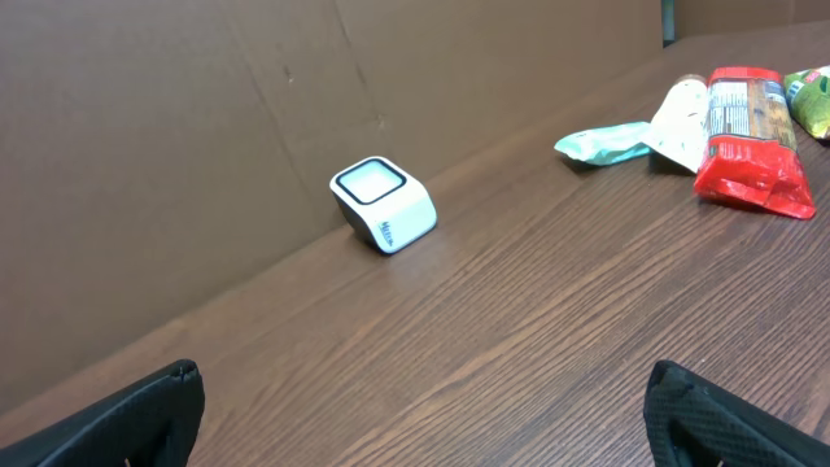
How far does the hand have to reach forward to get level with the red-ended packet?
Roughly 0.279 meters.
For alignment with the red-ended packet, would you move the gripper left or right?
Looks like right.
